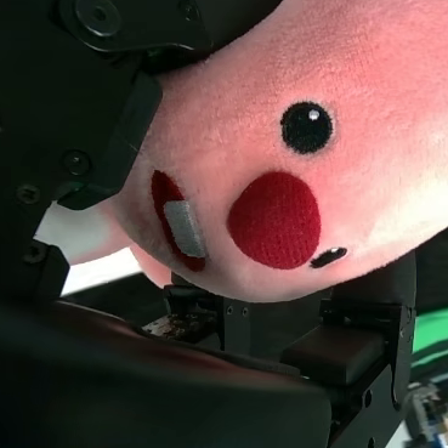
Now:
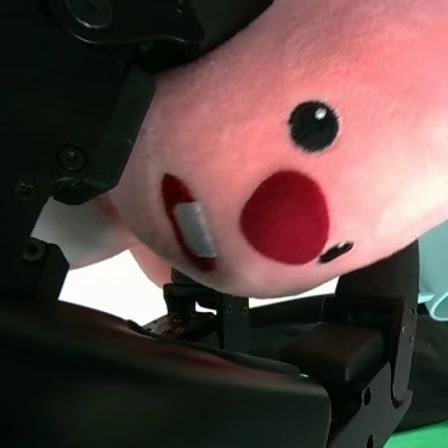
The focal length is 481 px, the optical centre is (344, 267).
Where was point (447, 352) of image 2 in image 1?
out of view
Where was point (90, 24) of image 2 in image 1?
on the gripper
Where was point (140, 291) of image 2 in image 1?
hidden
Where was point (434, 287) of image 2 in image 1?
out of view
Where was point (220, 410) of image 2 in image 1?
on the gripper
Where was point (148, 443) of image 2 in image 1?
on the gripper
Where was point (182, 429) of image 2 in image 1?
on the gripper
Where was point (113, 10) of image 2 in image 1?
on the gripper
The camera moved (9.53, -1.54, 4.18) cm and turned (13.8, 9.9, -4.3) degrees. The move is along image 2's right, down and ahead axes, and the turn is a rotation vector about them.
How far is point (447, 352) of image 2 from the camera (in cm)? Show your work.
Match in image 1: out of view, so can't triangulate
Depth by eye ~ 93.2 cm
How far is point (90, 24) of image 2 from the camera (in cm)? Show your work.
Match in image 1: it moves with the camera, so can't triangulate
Depth by eye ~ 6.2 cm
